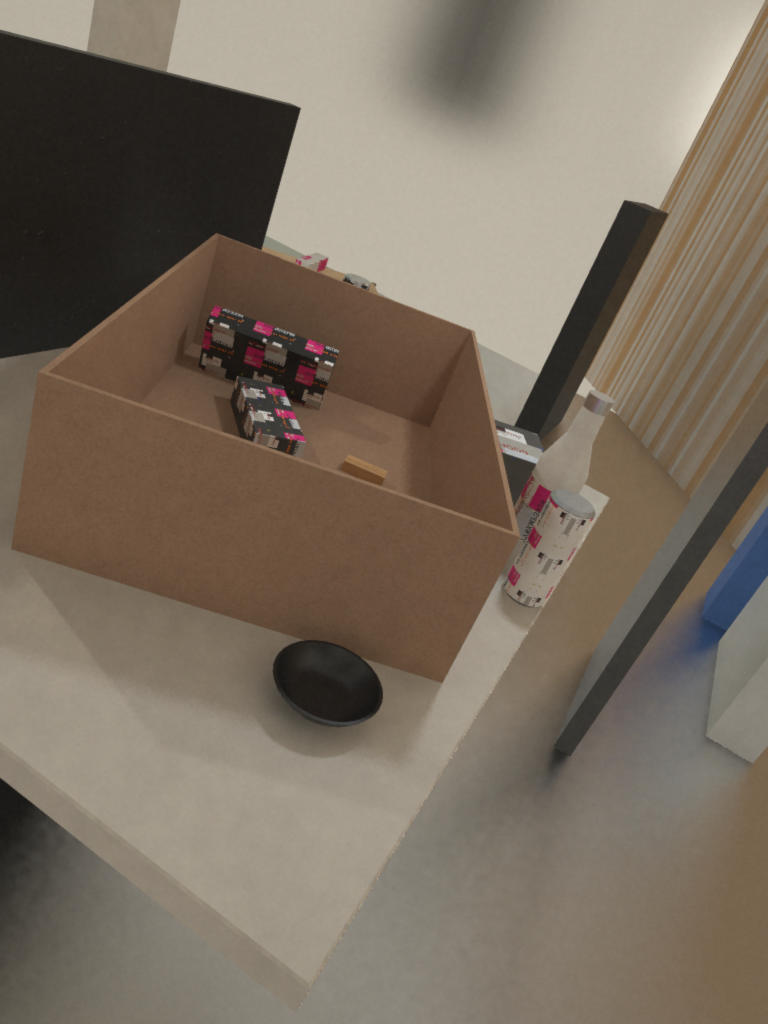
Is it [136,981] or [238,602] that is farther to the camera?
[136,981]

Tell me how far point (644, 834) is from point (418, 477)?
1.421m

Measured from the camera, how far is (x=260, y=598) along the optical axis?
68.8cm

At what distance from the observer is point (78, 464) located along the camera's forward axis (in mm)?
631

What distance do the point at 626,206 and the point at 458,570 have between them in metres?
3.376

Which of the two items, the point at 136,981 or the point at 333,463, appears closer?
the point at 333,463

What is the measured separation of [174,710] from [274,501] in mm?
180

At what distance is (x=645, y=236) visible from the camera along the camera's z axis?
373.7 cm

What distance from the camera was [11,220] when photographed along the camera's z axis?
3.034 ft

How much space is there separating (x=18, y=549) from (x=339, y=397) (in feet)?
2.073

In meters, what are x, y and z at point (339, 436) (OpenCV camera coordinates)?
(-0.062, -0.106, 1.096)

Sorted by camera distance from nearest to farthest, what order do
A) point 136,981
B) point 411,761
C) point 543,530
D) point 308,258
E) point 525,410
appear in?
point 411,761
point 543,530
point 136,981
point 308,258
point 525,410

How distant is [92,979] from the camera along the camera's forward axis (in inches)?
50.31

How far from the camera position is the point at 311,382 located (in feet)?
3.631

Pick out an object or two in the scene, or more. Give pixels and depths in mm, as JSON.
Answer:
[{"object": "block", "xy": [364, 470], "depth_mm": 1003}, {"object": "box", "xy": [266, 416], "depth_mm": 971}]

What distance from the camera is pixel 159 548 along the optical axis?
0.667 m

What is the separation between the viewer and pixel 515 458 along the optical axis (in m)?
1.011

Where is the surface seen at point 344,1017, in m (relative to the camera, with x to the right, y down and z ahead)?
(-0.069, 0.884, 1.368)
